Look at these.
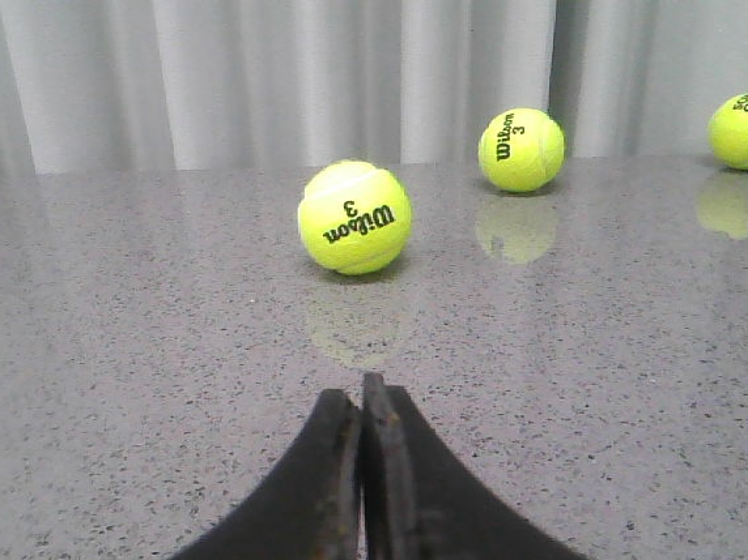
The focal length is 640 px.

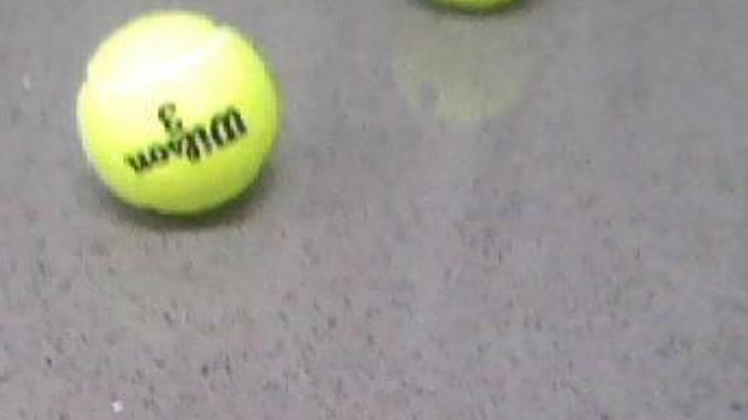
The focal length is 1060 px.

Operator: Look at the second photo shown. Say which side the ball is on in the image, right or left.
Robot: Left.
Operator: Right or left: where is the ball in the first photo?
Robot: Right.
